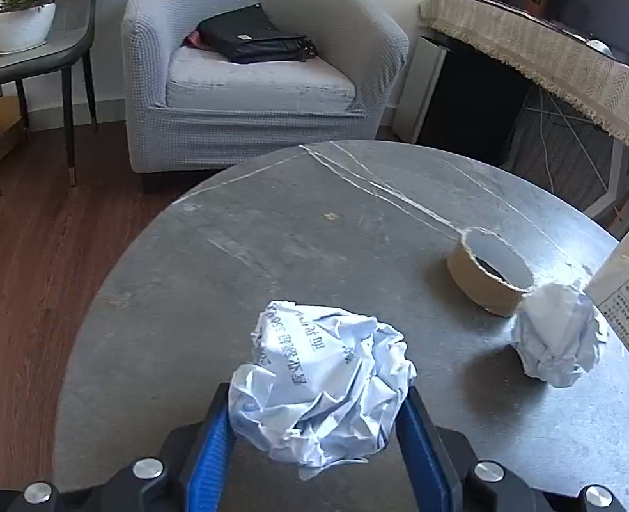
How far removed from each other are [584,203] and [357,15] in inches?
39.45

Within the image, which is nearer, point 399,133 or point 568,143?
point 568,143

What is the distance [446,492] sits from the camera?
66 mm

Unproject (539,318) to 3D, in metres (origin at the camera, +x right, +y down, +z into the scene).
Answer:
(0.102, 0.026, 0.155)

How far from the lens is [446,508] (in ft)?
0.207

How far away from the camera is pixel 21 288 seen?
733 mm

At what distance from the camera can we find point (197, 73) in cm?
83.6

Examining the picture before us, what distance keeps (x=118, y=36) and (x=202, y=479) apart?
1513mm

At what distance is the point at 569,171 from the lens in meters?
1.242

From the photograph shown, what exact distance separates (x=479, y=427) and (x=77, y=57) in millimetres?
1208

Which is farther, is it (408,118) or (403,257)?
(408,118)

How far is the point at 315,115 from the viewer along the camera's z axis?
95.1cm

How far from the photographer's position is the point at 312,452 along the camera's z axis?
0.285 ft

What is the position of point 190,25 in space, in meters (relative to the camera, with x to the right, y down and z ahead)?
(-0.385, -0.736, 1.044)

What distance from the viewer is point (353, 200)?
255 millimetres

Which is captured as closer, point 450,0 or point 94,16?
point 94,16

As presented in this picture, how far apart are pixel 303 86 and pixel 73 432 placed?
0.924 metres

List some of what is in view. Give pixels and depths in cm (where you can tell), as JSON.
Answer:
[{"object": "round grey marble table", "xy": [255, 254], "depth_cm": 20.2}, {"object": "potted plant", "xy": [25, 15]}, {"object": "grey armchair", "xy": [255, 82], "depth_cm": 86.1}, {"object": "empty cardboard tape ring", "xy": [489, 277]}]
